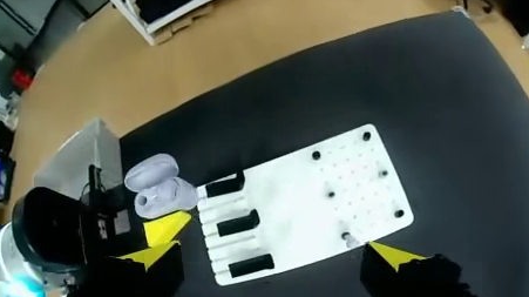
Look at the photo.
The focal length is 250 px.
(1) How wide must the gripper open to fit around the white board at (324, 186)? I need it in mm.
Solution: 160 mm, roughly.
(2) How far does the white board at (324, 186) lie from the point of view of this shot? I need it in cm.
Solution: It's roughly 34.5 cm from the lens.
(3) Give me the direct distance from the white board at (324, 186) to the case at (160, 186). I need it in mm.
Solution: Best guess: 229 mm.
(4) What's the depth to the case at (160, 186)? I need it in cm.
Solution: 17.7 cm.
